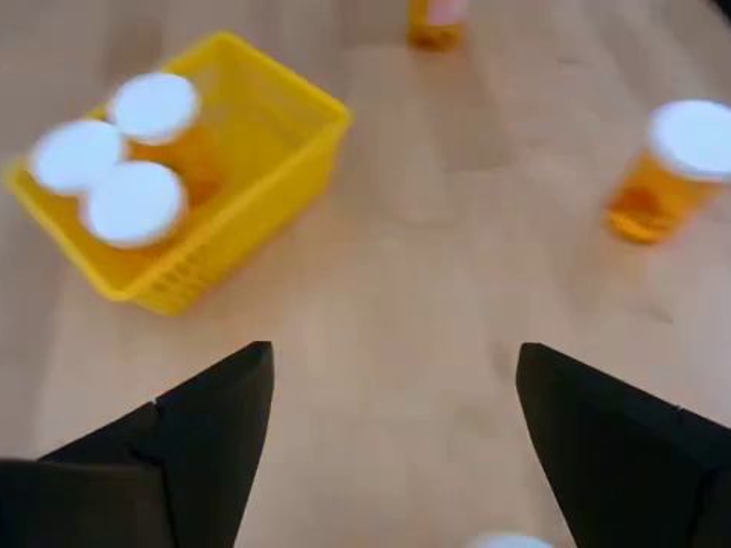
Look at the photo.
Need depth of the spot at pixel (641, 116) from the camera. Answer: 0.33 m
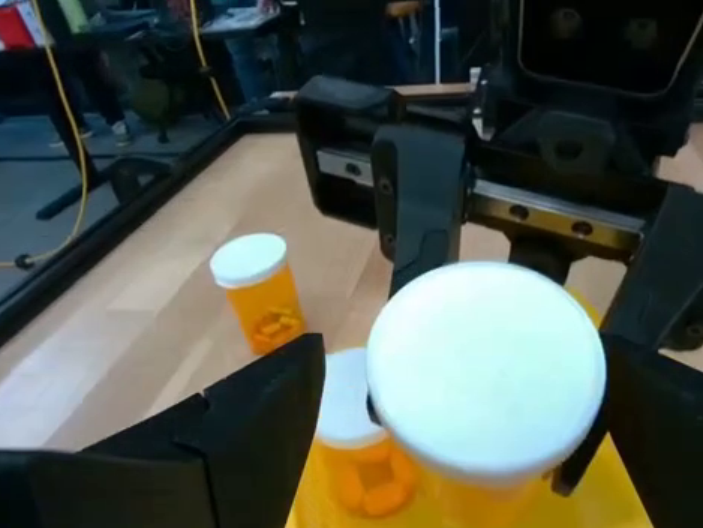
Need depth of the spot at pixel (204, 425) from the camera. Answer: 0.07 m
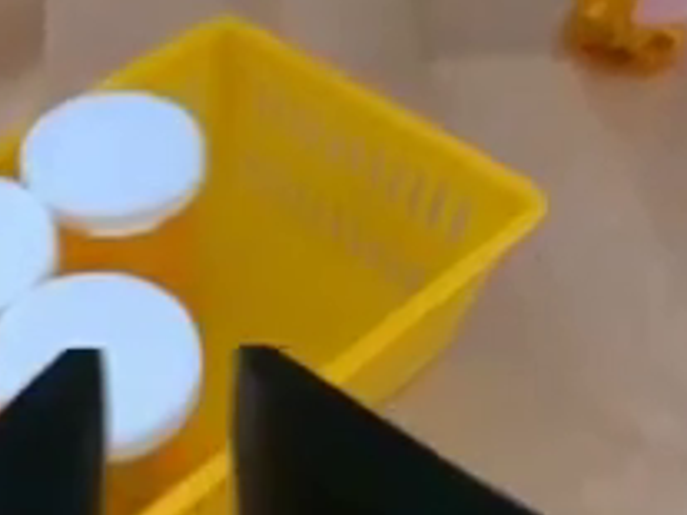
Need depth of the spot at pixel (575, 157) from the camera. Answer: 0.37 m
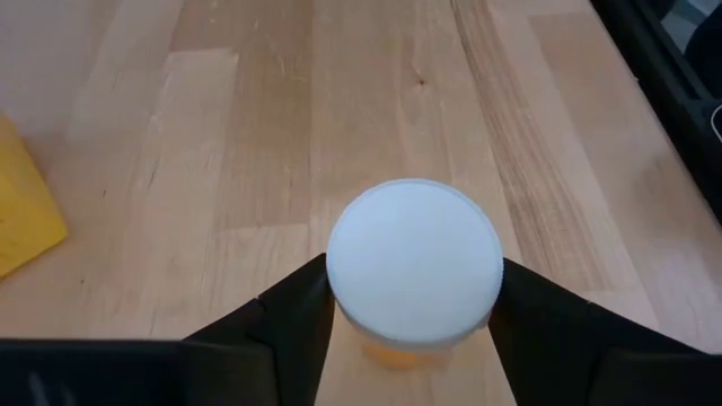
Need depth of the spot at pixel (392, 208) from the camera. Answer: 0.09 m
